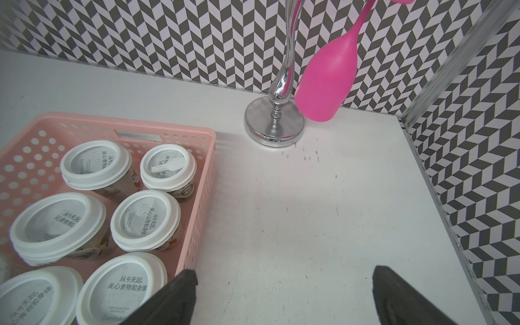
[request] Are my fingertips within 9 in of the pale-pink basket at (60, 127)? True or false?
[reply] False.
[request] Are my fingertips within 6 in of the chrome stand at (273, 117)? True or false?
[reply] False.
